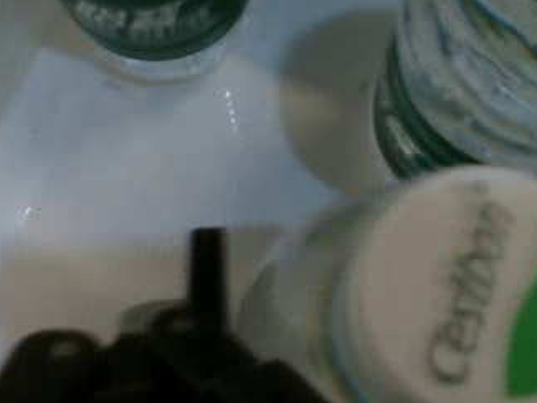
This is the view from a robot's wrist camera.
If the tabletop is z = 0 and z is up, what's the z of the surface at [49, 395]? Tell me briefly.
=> It's 19.0 cm up.
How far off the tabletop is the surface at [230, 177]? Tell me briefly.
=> Its height is 0.0 cm.
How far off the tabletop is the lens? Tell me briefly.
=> The camera is at 31.1 cm.
